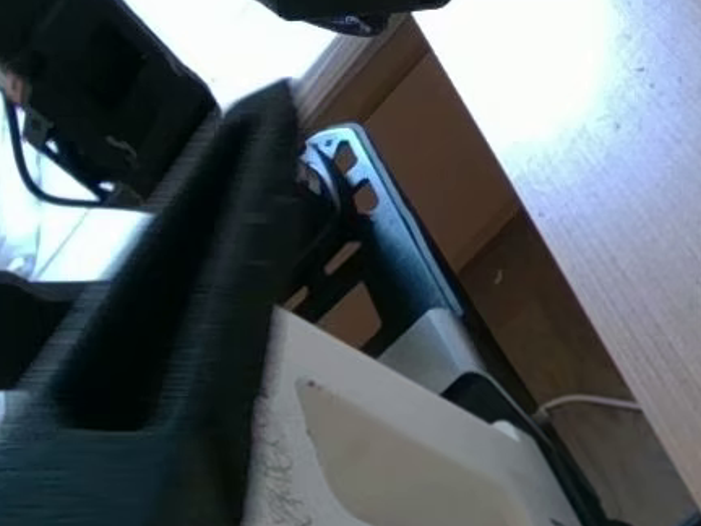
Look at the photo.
Query: Could you tell me how far apart point [604, 206] and point [573, 244] really are?
Result: 2.4 cm
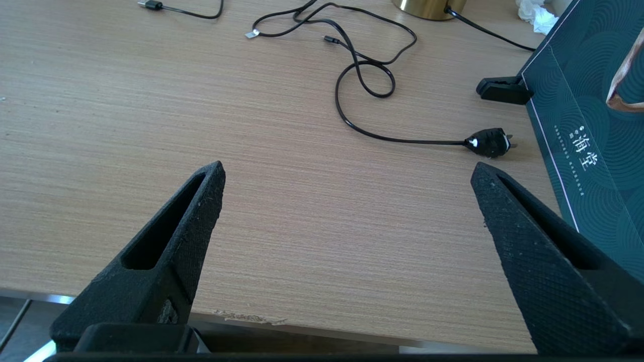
Query: Could you tell me how far apart point [397, 19] and point [560, 31] really are?
Result: 20.4 cm
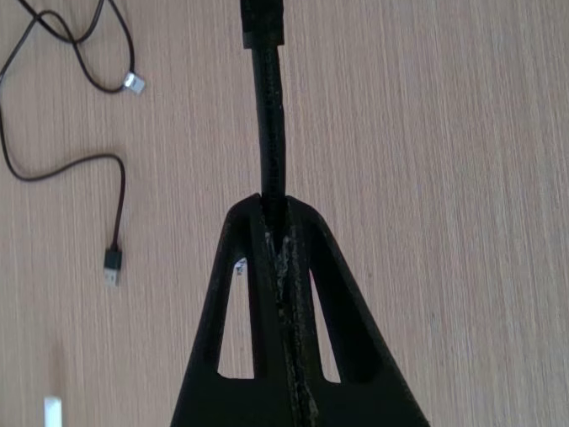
Query: Could you tell me how far apart point [148, 362] and point [256, 235] really are?
Result: 32.3 cm
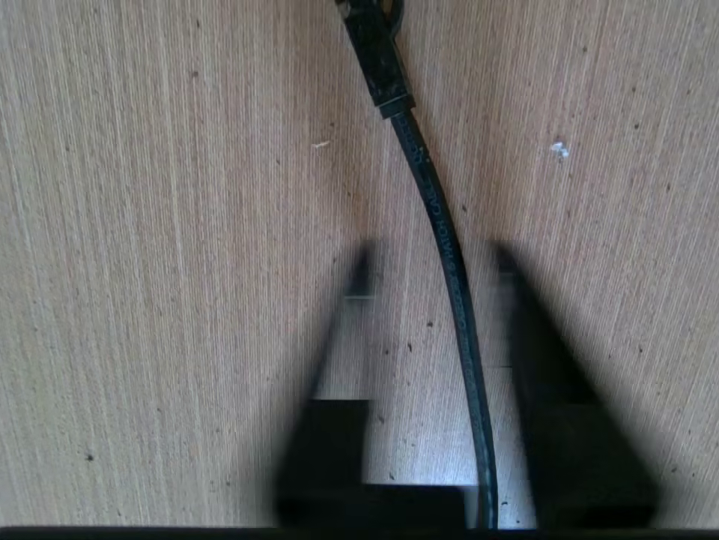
Query: Could you tell me how far apart point [552, 99] and point [493, 403] really are?
Result: 8.1 cm
